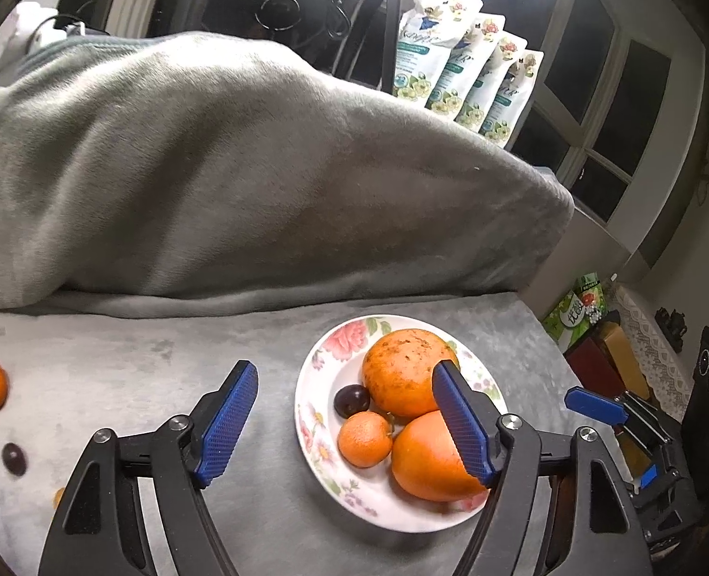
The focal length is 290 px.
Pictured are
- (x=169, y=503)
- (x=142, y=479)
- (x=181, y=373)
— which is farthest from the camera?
(x=181, y=373)

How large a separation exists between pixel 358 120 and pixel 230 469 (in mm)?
242

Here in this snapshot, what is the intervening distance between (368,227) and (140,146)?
0.606ft

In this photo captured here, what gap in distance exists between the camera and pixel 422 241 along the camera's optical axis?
0.282 meters

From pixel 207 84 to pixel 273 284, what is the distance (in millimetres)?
175

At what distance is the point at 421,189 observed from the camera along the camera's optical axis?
9.16 inches

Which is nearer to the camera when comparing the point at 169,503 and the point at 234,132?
the point at 169,503

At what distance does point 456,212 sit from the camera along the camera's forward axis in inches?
10.59

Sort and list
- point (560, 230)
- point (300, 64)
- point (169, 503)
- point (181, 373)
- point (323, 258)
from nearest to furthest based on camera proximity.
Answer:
point (169, 503) → point (300, 64) → point (181, 373) → point (323, 258) → point (560, 230)

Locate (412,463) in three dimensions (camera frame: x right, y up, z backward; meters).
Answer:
(0.035, -0.103, -0.146)

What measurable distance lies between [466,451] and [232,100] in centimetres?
20.5

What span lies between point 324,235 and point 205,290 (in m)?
0.113

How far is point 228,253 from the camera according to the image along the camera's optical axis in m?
0.204

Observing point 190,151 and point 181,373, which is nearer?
point 190,151

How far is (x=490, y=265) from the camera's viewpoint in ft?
1.172

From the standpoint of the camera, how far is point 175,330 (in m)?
0.201

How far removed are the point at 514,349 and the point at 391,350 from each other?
0.749 ft

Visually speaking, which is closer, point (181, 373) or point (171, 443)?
point (171, 443)

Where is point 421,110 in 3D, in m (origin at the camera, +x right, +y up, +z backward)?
(0.055, 0.142, -0.196)

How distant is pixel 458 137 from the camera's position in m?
0.214

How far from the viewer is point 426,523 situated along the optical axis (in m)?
0.129

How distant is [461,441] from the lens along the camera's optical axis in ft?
0.273

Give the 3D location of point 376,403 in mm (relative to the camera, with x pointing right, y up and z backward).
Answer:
(16, -81, -191)
